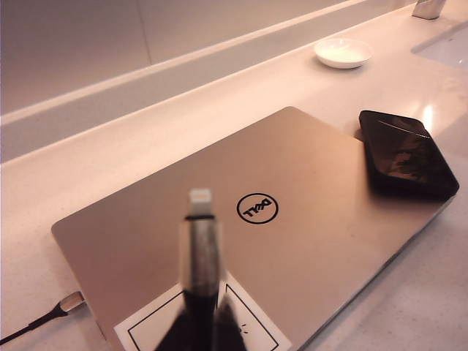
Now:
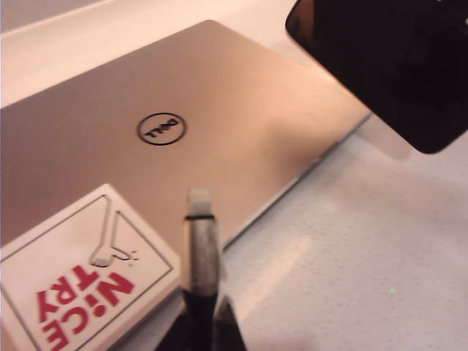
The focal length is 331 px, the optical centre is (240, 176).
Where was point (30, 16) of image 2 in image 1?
[139, 103]
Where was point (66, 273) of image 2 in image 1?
hidden
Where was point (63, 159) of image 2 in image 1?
[178, 233]
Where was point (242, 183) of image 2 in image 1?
[334, 264]
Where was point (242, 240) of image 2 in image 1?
[335, 320]
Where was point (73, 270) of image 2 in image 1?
hidden
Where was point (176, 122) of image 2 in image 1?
[269, 202]
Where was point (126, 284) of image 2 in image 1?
out of view
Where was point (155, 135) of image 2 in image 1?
[252, 214]
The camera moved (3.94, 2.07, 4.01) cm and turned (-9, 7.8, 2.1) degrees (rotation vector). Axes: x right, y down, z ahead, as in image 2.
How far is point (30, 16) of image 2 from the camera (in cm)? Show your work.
Same point in image 1: (139, 103)
Lens distortion: small
Without the rotation = (139, 103) rotated by (9, -7.8, -2.1) degrees = (77, 45)
Parallax in x = 77 - 30 = 47 px
Pixels from centre = 77 - 240 = -163 px
Depth = (focal length * move right - pixels from centre * move ahead) / parallax = (331 * 3.94 - (-163) * 4.01) / 47 = (1304.14 - (-653.63)) / 47 = 1957.77 / 47 = 41.7 cm
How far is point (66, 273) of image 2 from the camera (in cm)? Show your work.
Same point in image 1: hidden, so can't triangulate
Depth by eye ≈ 19.9 cm
